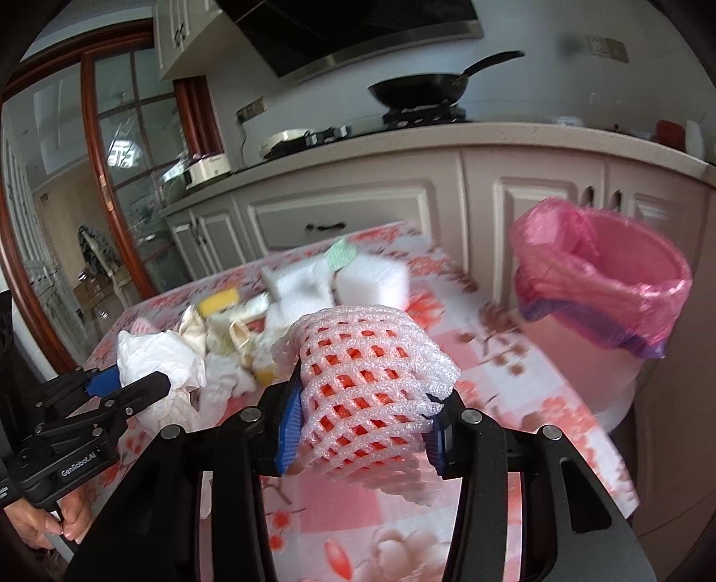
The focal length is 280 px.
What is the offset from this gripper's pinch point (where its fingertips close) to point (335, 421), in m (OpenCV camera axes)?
(-0.009, 0.006, -0.042)

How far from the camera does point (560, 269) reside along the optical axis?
20.4 centimetres

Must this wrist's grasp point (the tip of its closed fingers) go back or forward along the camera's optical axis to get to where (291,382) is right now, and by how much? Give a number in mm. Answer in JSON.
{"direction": "back", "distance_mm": 30}

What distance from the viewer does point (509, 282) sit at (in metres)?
0.547

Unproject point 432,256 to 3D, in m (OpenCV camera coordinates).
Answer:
(0.114, -0.061, 0.420)

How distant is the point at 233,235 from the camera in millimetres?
954

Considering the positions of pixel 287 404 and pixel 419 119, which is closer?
pixel 287 404

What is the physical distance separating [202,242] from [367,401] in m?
1.280

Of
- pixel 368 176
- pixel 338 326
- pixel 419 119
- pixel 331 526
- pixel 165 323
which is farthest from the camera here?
pixel 419 119

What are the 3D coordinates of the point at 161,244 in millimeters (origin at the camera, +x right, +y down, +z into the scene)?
(-1261, -326, 1398)

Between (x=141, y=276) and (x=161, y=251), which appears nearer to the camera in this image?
(x=141, y=276)

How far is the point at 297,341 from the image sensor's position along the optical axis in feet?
0.383

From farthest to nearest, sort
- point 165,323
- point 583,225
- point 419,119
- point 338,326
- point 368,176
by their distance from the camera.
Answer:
point 419,119, point 368,176, point 165,323, point 583,225, point 338,326

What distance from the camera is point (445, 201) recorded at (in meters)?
0.522

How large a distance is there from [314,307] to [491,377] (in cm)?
20.3

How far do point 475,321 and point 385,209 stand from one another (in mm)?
400

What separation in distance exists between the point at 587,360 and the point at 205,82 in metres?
2.165

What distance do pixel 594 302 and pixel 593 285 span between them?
0.017 meters

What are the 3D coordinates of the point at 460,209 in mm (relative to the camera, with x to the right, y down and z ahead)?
(204, -175, 515)

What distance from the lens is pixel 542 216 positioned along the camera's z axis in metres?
0.308

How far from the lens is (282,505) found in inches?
5.96

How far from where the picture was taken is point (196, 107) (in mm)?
1268

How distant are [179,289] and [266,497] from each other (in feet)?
1.861

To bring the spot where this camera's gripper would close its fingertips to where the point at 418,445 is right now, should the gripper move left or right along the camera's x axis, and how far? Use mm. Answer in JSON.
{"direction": "right", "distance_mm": 19}

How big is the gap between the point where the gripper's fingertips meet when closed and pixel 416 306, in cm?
20.3

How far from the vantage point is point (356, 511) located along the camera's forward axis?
0.142 meters

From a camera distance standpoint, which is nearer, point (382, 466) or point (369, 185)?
point (382, 466)
